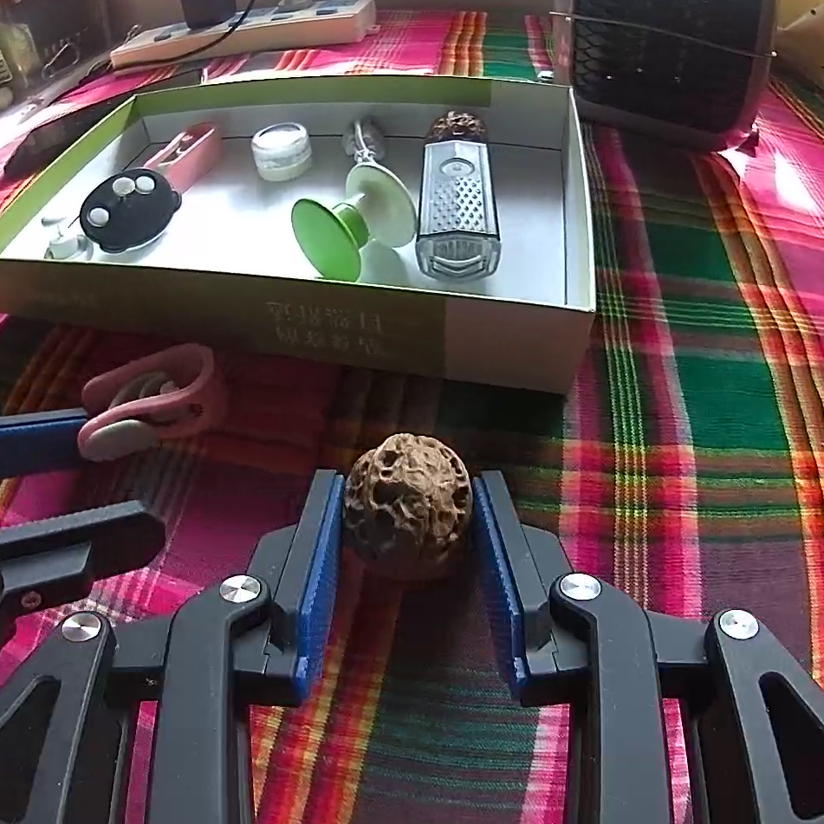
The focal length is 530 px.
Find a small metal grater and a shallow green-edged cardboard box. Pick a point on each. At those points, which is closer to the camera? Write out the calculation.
Small metal grater: at (460, 204), depth ≈ 17.4 cm
Shallow green-edged cardboard box: at (320, 318), depth ≈ 14.7 cm
Comparison: 14.7 < 17.4
Closer: shallow green-edged cardboard box
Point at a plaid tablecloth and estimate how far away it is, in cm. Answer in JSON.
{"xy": [797, 463], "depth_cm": 12.8}
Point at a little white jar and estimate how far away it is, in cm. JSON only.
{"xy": [279, 150], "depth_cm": 22.4}
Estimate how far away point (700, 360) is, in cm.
15.7
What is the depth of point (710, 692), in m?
0.058
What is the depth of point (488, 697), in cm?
10.1
